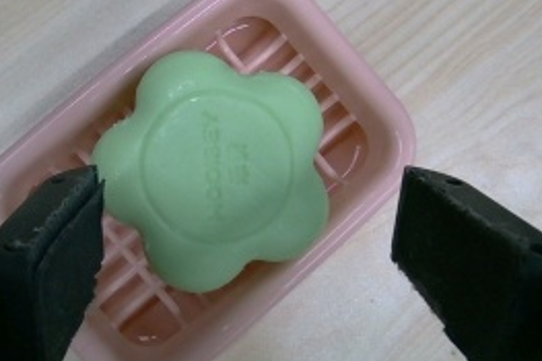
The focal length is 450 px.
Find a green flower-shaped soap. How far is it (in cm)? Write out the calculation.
Position in the image: (215, 186)
Opposite edges: (172, 53), (253, 259)
Size in pixels = √((253 − 172)² + (259 − 53)²) = 221 px
Actual size ≈ 5.9 cm
Distance from the camera = focal length × actual size / size in pixels = 450 × 5.9 / 221 = 12.0 cm
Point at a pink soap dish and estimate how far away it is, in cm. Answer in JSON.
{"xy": [157, 329], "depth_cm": 14.6}
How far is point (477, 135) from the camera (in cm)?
17.3
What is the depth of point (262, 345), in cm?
16.3
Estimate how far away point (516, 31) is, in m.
0.18
